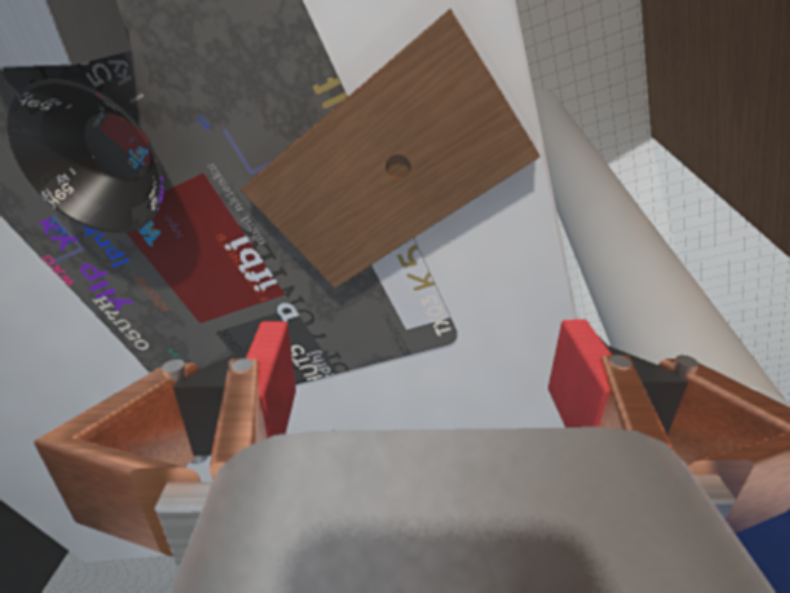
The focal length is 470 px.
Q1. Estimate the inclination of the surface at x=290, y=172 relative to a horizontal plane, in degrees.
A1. 0

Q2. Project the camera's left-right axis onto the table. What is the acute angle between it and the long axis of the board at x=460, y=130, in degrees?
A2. 38

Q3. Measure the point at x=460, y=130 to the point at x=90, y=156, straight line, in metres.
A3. 0.215

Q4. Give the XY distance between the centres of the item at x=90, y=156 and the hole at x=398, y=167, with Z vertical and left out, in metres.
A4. 0.163

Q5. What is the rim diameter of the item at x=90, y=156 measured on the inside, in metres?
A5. 0.078

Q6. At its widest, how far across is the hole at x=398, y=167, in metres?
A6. 0.014

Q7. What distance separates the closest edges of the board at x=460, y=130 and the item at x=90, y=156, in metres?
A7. 0.040

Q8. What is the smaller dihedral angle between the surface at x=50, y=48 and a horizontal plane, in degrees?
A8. 0

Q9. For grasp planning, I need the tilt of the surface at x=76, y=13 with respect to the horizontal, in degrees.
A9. 90

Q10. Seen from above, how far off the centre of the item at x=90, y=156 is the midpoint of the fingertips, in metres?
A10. 0.186

